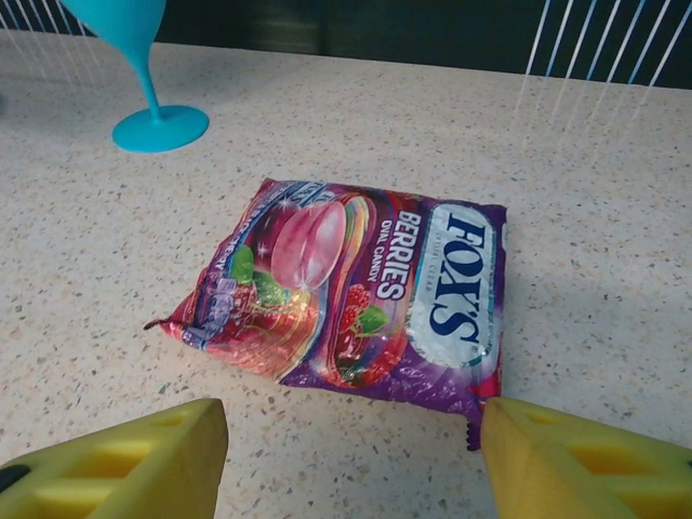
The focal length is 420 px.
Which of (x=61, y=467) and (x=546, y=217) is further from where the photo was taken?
(x=546, y=217)

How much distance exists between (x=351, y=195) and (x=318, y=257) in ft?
0.14

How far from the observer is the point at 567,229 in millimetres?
251

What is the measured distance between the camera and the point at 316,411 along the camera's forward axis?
175 mm

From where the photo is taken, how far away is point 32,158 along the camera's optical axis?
312mm

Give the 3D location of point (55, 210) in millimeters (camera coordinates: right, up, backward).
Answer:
(-187, 34, -269)

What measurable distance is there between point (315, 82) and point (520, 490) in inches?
15.48

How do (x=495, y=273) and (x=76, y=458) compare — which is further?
(x=495, y=273)

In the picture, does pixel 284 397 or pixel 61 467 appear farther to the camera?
pixel 284 397

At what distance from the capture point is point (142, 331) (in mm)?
203

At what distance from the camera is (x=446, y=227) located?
20.5 cm

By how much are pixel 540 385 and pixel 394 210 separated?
103 mm

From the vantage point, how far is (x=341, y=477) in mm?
156

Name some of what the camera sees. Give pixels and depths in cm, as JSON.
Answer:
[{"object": "teal plastic goblet", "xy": [146, 76], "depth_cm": 31.0}, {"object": "purple candy bag", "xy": [346, 292], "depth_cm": 18.6}]

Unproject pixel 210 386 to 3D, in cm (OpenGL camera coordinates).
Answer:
(-5.9, -5.3, -18.3)

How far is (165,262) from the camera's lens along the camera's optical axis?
9.27 inches

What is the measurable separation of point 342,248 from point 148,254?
0.386ft

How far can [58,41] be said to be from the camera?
486mm
